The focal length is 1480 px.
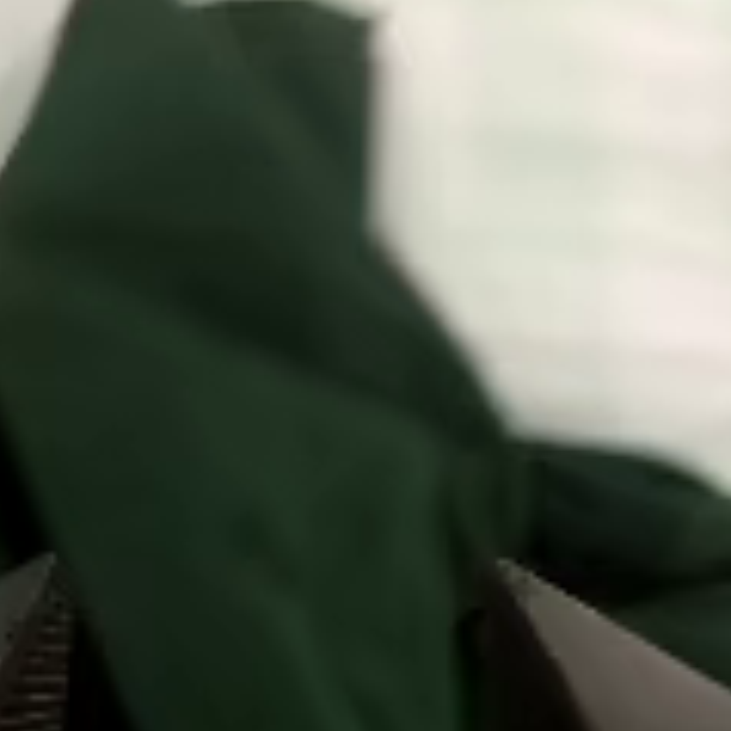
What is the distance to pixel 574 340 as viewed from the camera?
0.389 meters

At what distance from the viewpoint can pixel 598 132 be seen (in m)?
0.405

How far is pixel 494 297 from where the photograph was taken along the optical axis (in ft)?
1.261

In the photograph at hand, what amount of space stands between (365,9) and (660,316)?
0.370 ft

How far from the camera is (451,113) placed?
39.6 centimetres

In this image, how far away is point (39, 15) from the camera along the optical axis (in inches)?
14.49

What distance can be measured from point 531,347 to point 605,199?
47 millimetres

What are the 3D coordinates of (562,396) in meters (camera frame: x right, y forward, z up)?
(0.051, 0.384, -0.008)

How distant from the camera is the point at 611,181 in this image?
402 millimetres

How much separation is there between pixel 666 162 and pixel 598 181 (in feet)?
0.068

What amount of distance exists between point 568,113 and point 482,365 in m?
0.078

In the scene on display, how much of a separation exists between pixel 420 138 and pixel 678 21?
0.085 meters

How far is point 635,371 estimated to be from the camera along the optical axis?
390mm

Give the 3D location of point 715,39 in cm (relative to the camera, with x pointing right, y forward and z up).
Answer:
(9.8, 41.8, 9.1)

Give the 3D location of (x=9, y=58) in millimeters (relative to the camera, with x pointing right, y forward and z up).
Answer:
(-88, 363, 76)

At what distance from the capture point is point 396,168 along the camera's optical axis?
389mm

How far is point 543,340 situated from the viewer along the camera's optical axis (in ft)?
1.270
